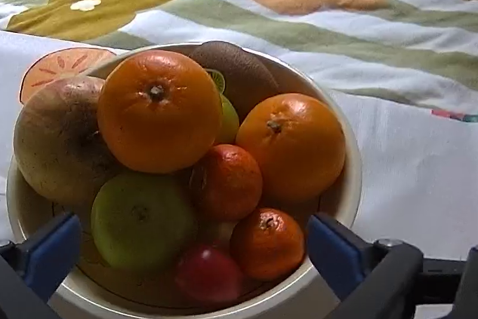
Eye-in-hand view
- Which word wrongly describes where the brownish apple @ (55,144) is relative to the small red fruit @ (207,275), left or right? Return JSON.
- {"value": "right"}
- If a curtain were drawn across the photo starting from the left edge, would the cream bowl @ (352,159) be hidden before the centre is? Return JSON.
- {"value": "no"}
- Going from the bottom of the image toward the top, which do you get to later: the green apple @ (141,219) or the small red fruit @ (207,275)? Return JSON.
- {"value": "the green apple"}
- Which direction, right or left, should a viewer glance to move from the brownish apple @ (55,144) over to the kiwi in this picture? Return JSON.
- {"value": "right"}
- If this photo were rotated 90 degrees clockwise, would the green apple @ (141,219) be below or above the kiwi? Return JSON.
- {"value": "above"}
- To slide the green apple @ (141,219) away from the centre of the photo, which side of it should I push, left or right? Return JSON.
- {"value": "right"}
